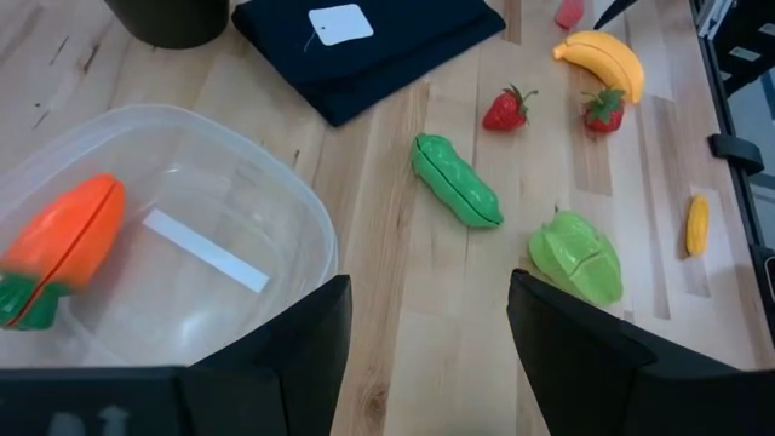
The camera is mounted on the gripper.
- Swinging the camera right or left: which one points it more away from the small red strawberry at (506, 114)?
- left
- Which side of the small red strawberry at (506, 114) do I put my fingers on to slide it closer to the gripper, right or left, in the camera view?
- right
- If the camera rolled a half turn around its lens axis, which side of the image would the banana at (590, 49) be on, right or left?
- left
